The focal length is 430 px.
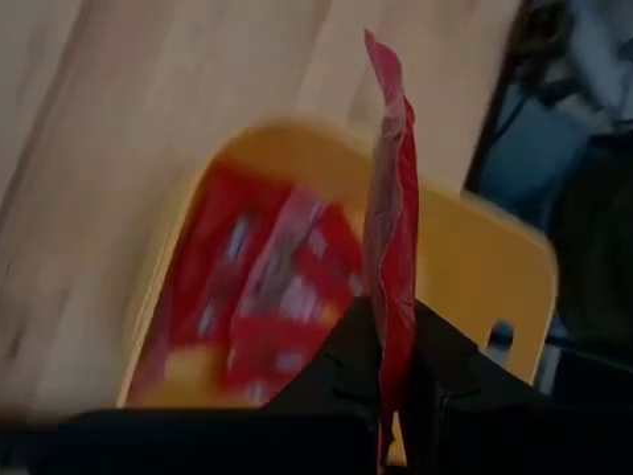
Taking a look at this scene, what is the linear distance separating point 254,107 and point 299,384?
26.3 centimetres

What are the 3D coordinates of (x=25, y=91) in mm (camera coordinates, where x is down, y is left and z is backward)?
(-78, 155, -235)

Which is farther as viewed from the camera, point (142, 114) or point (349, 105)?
point (349, 105)

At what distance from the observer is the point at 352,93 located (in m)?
0.338

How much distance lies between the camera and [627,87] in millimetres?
2153

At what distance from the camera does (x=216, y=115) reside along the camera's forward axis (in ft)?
0.941

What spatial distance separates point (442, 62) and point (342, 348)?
370 mm

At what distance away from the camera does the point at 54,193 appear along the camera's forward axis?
0.247 m

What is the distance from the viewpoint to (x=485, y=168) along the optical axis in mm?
429

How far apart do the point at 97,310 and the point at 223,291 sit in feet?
0.249

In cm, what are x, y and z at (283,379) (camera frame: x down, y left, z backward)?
(10.4, 2.4, -31.4)

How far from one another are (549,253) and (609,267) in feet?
1.636

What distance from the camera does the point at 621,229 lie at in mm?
661

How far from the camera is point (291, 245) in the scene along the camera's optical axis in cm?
30.6

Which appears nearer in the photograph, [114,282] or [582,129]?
[114,282]

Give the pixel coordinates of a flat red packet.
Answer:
(389,252)

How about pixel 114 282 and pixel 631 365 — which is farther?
pixel 631 365

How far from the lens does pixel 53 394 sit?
0.851 feet
